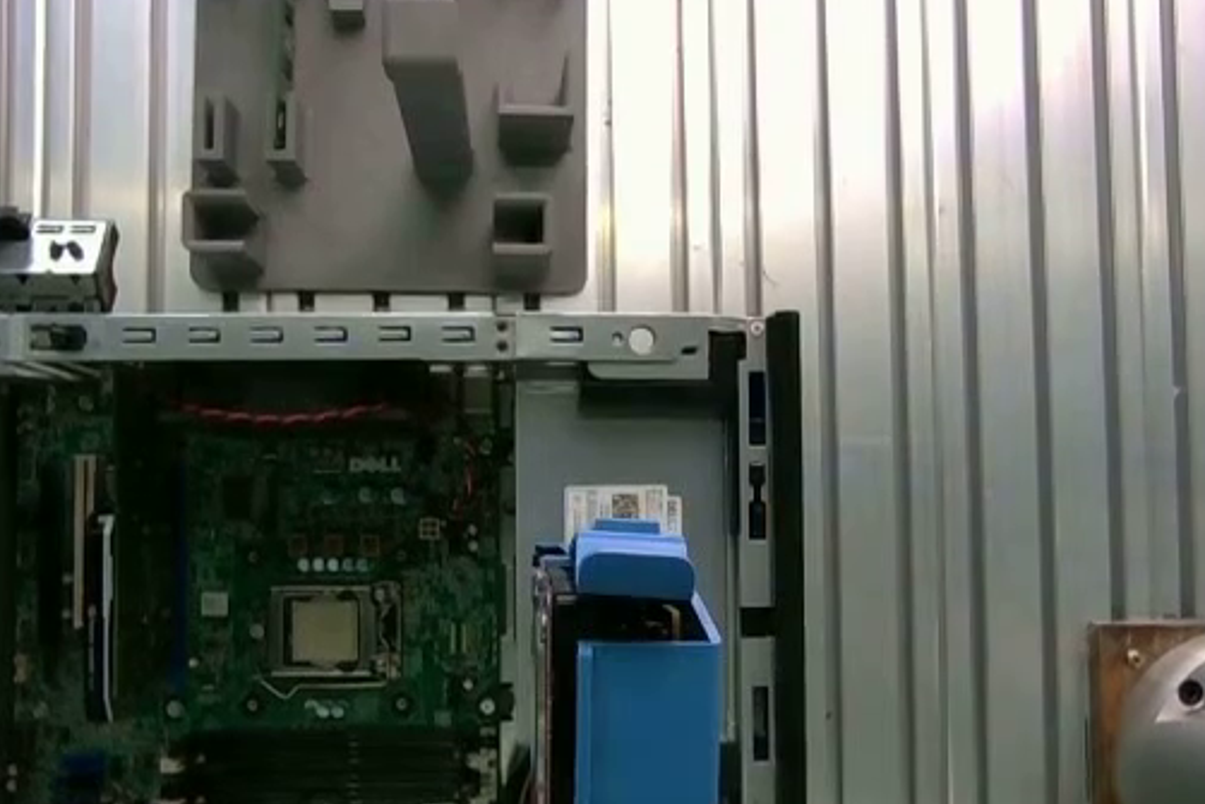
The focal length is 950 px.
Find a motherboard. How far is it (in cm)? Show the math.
Position in the image: (262, 577)
Opposite edges: (18, 620), (502, 620)
Apparent span = 502 - 18 = 484 px
Physical span ~ 24.3 cm
Depth = focal length * physical span / apparent span = 950 * 24.3 / 484 = 47.7 cm
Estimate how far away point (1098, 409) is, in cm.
51.6
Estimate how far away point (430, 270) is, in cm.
49.8
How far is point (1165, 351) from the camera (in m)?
0.519
